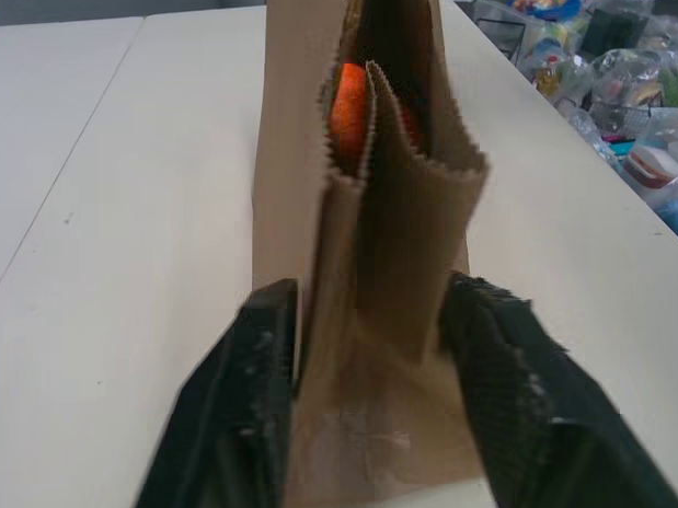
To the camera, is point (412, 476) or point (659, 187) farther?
point (659, 187)

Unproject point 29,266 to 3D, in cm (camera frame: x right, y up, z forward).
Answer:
(-17.7, -0.7, 24.6)

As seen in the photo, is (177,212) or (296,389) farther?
(177,212)

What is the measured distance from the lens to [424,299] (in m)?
0.09

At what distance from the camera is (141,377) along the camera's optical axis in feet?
0.64

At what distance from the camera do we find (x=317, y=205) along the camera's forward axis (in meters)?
0.06

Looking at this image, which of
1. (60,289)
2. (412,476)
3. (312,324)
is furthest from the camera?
(60,289)

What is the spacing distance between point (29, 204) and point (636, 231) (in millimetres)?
383

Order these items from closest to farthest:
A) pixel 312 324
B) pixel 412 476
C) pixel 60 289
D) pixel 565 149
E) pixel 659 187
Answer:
pixel 312 324
pixel 412 476
pixel 60 289
pixel 565 149
pixel 659 187

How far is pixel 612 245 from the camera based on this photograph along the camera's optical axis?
0.25 metres

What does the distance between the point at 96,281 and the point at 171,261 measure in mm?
40

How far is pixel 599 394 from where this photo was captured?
0.06 meters

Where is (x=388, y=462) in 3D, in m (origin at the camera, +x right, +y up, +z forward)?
(0.019, -0.081, 0.166)

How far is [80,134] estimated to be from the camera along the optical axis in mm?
344

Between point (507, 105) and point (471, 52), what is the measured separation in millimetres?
106

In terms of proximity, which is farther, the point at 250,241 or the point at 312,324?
the point at 250,241

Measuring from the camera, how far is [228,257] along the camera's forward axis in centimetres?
24.5

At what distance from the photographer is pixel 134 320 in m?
0.22

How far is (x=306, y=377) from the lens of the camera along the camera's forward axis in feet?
0.28

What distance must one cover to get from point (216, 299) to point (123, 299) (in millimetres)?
50

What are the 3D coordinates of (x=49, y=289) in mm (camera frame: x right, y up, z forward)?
(-157, -19, 234)

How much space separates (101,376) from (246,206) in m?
0.13
